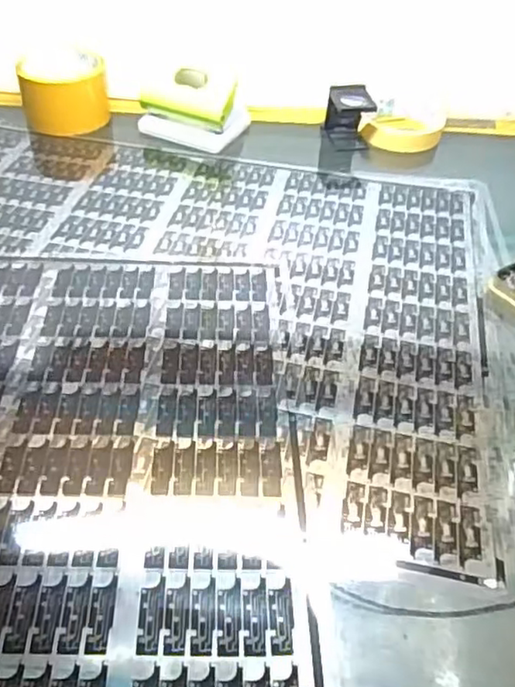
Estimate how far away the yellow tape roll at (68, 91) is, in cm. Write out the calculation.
Endpoints: (19, 90), (108, 90)
Real size ≈ 9.3 cm
Size in the image = 108 - 19 = 89 px
Focal length ≈ 610 px
Distance from the camera = focal length * real size / size in the image = 610 * 9.3 / 89 = 63.7 cm
